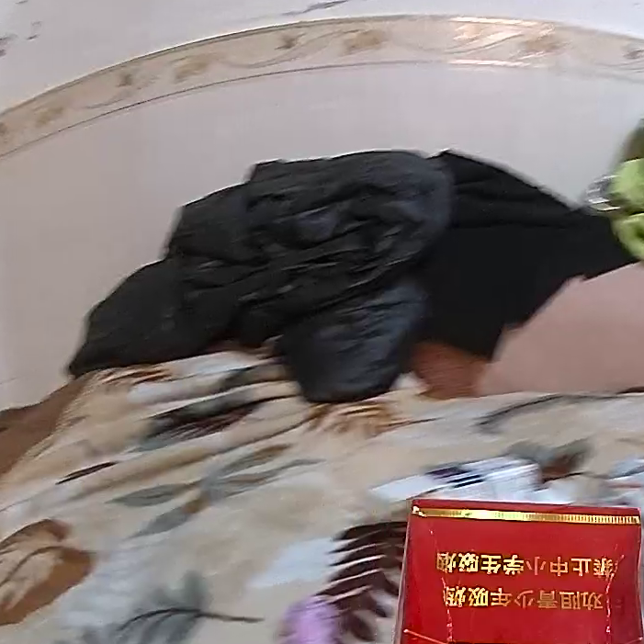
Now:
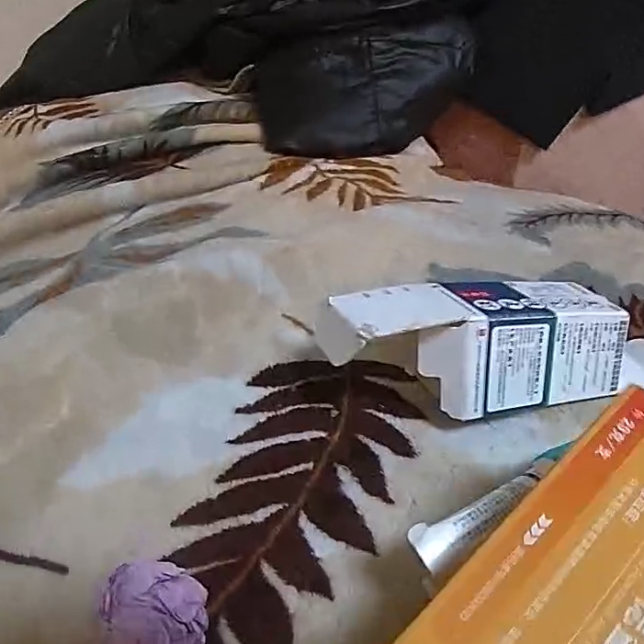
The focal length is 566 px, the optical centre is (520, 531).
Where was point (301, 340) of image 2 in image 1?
[361, 515]
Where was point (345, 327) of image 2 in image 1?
[382, 501]
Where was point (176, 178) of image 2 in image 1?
[250, 428]
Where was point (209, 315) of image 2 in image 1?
[307, 509]
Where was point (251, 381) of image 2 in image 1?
[338, 538]
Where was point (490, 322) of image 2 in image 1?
[451, 486]
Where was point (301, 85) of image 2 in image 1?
[316, 350]
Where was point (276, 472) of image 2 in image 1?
[359, 574]
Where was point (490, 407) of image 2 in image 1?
hidden
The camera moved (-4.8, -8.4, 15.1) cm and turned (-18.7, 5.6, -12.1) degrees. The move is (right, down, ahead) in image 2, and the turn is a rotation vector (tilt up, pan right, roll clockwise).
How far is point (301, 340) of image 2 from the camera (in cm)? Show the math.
Match in image 1: (361, 515)
Lens distortion: too large to triangulate
Depth: about 19.0 cm
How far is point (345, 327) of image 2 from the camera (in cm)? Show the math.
Match in image 1: (382, 501)
Lens distortion: too large to triangulate
Depth: about 15.5 cm
